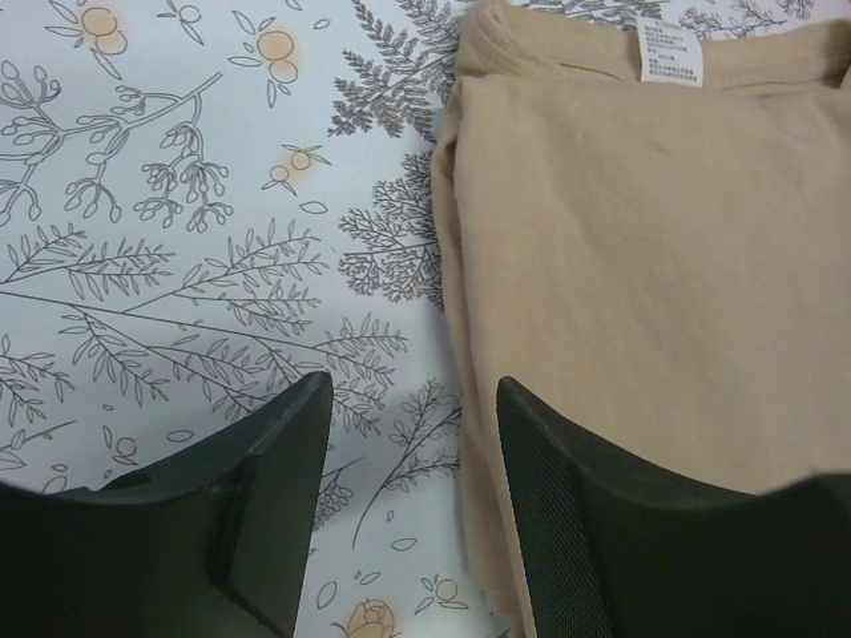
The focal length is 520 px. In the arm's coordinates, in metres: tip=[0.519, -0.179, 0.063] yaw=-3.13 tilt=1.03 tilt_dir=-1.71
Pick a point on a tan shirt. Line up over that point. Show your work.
Tan shirt: pixel (638, 239)
Where the gripper would land: (386, 388)
Gap right in the image ≈ 0.086 m
Gap up in the image ≈ 0.052 m
Image right, in the arm's axes = (cos(yaw), sin(yaw)) = (cos(-3.13), sin(-3.13)) = (-1.000, -0.012)
Image up, in the arm's axes = (-sin(yaw), cos(yaw)) = (0.012, -1.000)
Move = gap right · image right + gap up · image up = 0.086 · (-1.000, -0.012) + 0.052 · (0.012, -1.000) = (-0.085, -0.053) m
Target = tip + move = (0.519, -0.179) + (-0.085, -0.053) = (0.434, -0.232) m
Distance to move = √((-0.085)² + (-0.053)²) = 0.100 m
Already lined up (within 0.02 m)? 0.100 ≥ 0.02, so no
